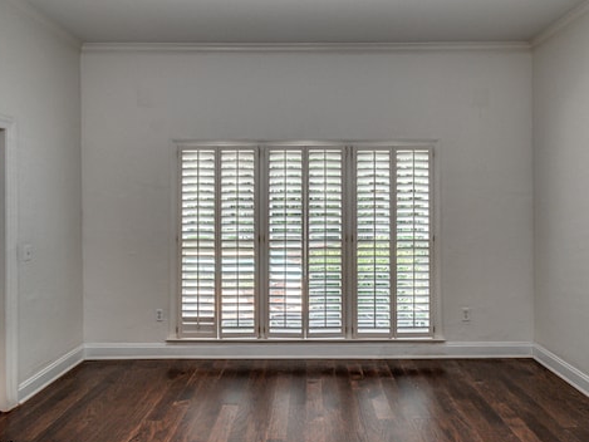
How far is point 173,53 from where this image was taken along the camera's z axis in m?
3.94

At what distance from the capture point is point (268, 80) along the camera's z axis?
3922 millimetres

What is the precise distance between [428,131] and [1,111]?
3.40 m

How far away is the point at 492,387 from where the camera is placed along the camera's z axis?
11.0ft

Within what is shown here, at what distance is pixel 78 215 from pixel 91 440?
2020mm

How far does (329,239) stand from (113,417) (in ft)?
7.07

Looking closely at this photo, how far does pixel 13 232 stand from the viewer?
10.2ft

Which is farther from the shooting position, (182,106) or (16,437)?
(182,106)

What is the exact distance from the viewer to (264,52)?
3.90 metres

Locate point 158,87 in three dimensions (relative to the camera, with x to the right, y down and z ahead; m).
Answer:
(-1.26, -1.25, 3.96)

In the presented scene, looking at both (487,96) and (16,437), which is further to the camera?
(487,96)

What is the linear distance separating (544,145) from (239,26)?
112 inches

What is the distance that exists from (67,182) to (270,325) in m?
2.21

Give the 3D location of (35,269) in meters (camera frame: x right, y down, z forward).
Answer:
(-2.00, 0.37, 3.38)

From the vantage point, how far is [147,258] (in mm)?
4015

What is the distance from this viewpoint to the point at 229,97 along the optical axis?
394cm

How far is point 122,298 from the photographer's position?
4056mm

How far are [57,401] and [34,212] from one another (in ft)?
4.67

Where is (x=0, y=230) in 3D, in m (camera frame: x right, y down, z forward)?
(-2.06, 0.06, 3.05)

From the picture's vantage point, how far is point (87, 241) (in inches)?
159

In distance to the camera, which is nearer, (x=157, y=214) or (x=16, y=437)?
(x=16, y=437)
